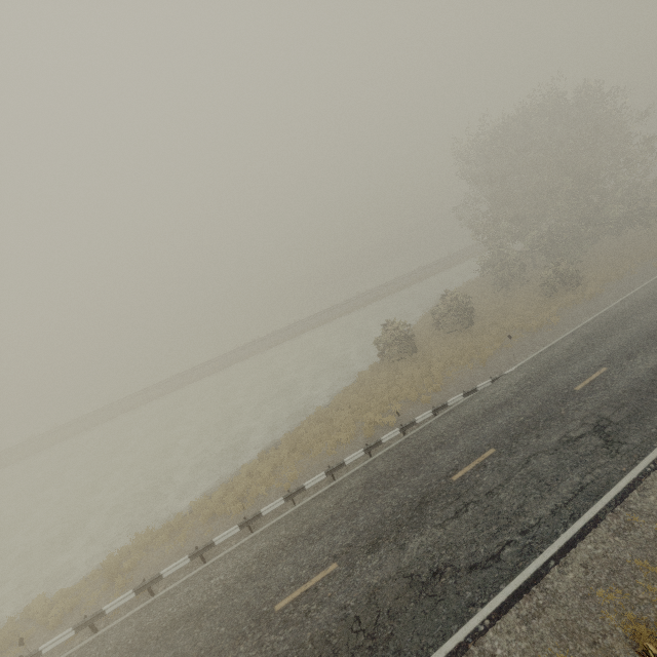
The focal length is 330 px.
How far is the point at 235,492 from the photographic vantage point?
16.2 m

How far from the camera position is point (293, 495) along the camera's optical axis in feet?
45.7

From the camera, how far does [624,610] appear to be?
25.2 feet

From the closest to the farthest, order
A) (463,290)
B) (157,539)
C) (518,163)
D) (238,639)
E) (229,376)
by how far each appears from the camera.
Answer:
(238,639), (157,539), (518,163), (463,290), (229,376)

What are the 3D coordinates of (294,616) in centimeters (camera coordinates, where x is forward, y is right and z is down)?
(983, -103, 861)

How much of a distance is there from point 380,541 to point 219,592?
5935mm

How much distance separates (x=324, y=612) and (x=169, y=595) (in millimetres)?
6452

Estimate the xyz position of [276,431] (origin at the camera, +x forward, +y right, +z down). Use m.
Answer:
(21.91, -3.46, 6.88)

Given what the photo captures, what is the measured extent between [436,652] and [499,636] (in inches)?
61.7

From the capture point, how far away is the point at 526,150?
1105 inches

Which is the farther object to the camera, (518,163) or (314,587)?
(518,163)

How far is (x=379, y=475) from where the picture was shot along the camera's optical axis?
14070mm

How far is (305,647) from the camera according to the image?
8.99 meters

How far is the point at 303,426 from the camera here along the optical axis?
20.3 meters

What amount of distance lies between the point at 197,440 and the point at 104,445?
13.9 m

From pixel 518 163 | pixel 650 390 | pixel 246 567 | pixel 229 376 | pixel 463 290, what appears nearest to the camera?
pixel 246 567

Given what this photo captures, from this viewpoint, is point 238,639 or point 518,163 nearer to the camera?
point 238,639

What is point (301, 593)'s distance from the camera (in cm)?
1039

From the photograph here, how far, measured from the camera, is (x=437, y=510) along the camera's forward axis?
11477mm

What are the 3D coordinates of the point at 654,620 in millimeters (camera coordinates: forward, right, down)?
(7359, 7302, 6543)

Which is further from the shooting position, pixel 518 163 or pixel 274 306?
pixel 274 306
